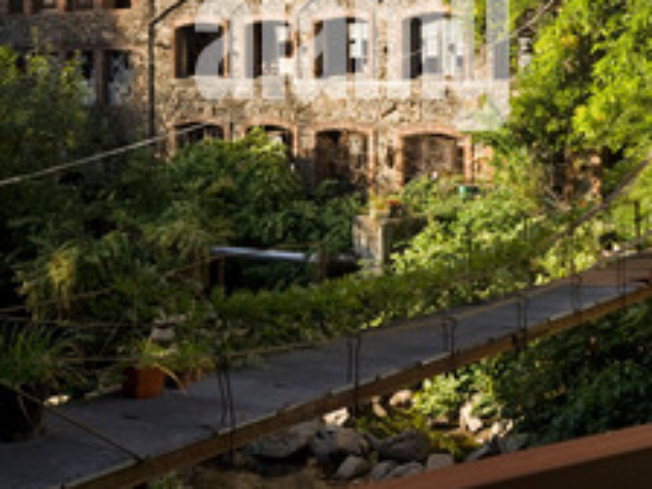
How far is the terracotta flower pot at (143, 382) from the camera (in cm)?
879.7
